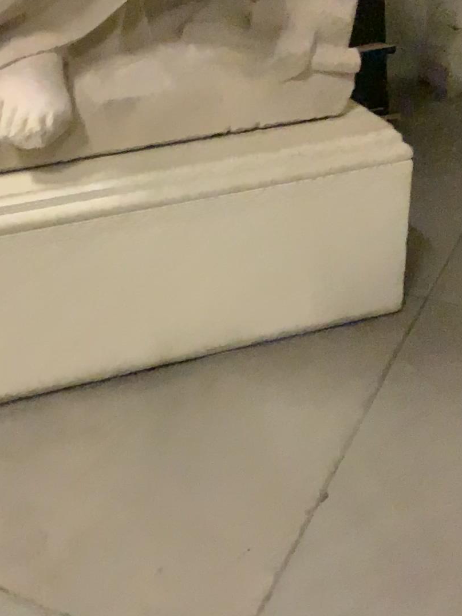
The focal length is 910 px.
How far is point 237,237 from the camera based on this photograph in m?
2.10

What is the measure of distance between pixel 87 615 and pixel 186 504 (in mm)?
315

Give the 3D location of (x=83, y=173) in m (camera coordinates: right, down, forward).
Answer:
(-0.32, -0.29, 1.96)

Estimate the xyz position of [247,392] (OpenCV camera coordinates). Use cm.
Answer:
(4, 19, 211)

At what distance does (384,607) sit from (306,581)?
137mm

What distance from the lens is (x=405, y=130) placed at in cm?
351

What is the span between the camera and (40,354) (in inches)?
81.3

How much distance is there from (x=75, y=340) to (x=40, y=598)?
0.64 m

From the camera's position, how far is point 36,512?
5.88 feet

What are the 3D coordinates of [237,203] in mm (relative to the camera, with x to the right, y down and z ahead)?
(16, -236, 2056)

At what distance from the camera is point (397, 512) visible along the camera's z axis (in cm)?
177

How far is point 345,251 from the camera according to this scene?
2222mm

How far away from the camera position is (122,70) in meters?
1.99

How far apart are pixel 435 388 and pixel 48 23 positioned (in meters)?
1.16

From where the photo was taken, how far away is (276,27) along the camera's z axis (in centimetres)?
208

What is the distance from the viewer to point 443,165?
319cm
